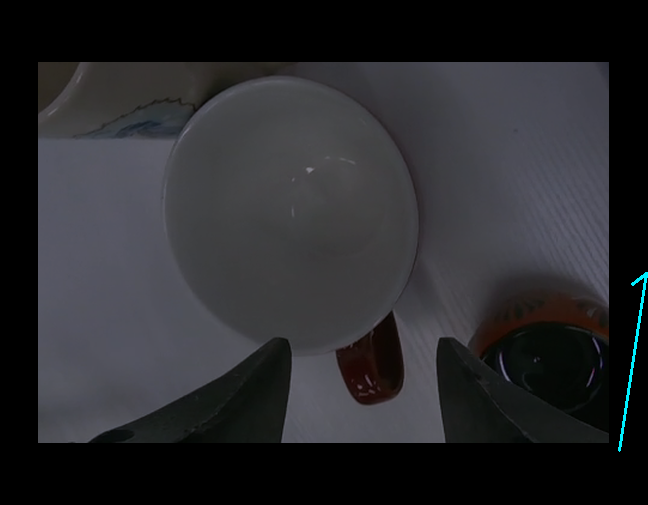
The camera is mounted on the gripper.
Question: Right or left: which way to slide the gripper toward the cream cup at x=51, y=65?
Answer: left

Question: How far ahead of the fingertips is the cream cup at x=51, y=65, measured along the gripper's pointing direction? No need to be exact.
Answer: 94 millimeters

